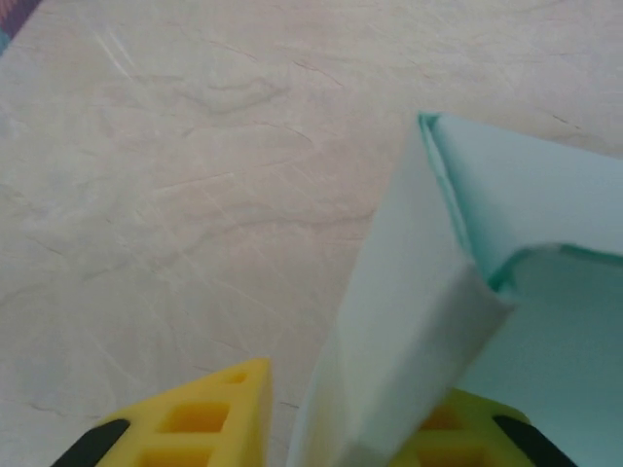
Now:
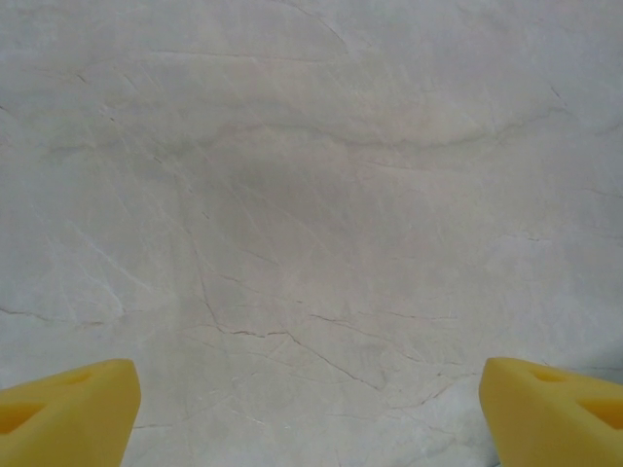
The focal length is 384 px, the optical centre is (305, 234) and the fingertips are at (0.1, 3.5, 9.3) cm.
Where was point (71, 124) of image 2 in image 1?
[98, 255]
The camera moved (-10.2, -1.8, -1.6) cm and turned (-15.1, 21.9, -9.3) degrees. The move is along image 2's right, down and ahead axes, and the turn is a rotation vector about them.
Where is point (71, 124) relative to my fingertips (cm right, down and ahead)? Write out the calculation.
In image 1: (98, 255)
Lens distortion: small
Without the rotation = (98, 255) rotated by (15.1, -21.9, 9.3) degrees = (-163, 75)
Disparity in x = -163 - 71 = -234 px
Pixels from centre = -163 - 305 = -468 px
Depth = (focal length * move right - pixels from centre * move ahead) / disparity = (384 * (-10.2) - (-468) * (-1.6)) / (-234) = (-3916.8 - 748.8) / (-234) = -4665.6 / (-234) = 19.9 cm
Right of the camera ~ -12.3 cm
Down from the camera ~ -5.9 cm
From the fingertips = (right, down, depth) - fingertips = (-12.3, -5.9, 19.9) - (0.1, 3.5, 9.3) = (-12.4, -9.4, 10.6) cm
Between the fingers? no
